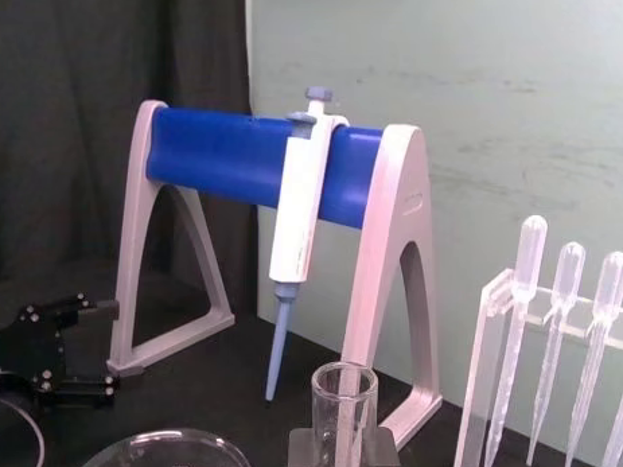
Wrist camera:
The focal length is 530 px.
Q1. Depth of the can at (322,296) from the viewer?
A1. No can visible.

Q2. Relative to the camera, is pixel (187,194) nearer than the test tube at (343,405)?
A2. No.

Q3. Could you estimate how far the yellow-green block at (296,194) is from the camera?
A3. Not in the image.

